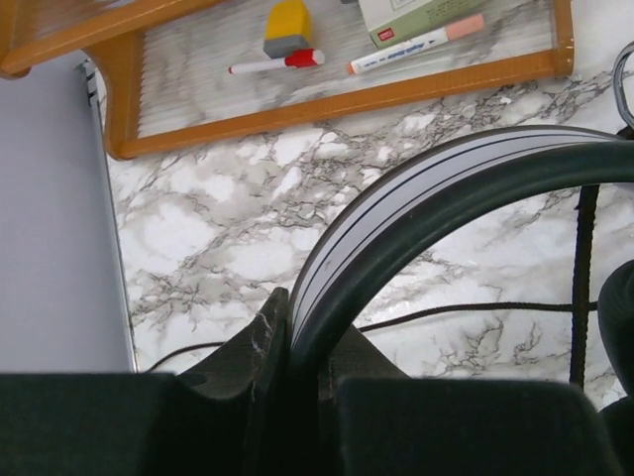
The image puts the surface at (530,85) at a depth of 35cm.
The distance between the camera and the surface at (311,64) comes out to 43cm.
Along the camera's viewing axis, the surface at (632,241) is 30cm out.
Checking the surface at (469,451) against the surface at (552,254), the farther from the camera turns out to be the surface at (552,254).
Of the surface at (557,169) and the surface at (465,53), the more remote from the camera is the surface at (465,53).
